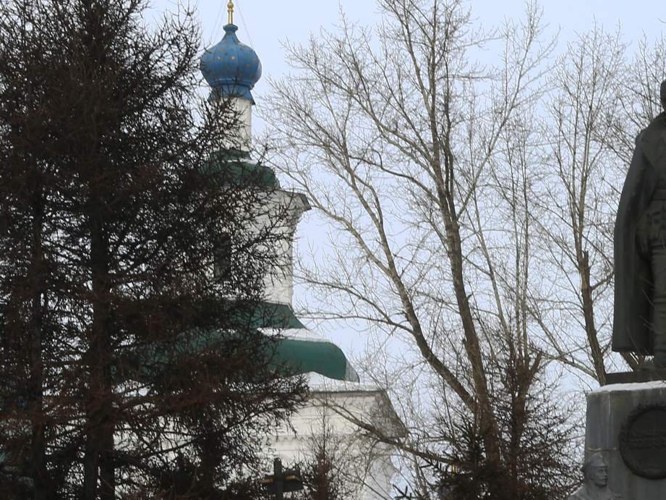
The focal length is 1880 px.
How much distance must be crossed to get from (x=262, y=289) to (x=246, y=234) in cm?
63

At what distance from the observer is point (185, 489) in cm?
1841

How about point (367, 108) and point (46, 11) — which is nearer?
point (46, 11)

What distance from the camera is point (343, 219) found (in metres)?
25.1

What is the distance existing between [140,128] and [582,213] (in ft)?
25.2

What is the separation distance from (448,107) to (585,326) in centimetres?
337

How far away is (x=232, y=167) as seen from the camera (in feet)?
64.1

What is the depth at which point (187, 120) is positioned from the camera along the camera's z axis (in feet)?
64.5

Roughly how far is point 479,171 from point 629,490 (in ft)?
41.1

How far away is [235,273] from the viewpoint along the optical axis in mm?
19231

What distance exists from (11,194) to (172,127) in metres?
1.93

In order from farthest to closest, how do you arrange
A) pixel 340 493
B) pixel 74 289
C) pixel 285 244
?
pixel 340 493 > pixel 285 244 > pixel 74 289

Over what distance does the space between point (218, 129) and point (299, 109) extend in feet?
18.9

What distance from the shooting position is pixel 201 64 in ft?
68.2

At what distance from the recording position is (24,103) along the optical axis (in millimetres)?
19142

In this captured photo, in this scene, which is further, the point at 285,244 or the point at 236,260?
the point at 285,244

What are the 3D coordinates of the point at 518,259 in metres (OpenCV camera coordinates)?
(2.44, 0.13, 25.01)

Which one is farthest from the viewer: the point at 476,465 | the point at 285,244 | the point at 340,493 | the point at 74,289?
the point at 340,493

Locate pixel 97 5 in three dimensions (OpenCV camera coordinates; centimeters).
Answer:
(-250, -260, 1999)

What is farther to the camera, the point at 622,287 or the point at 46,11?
the point at 46,11

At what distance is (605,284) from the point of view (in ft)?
80.1

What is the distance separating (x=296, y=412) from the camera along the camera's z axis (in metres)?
19.8

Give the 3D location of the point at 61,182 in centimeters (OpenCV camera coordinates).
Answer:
(-269, -67, 1858)
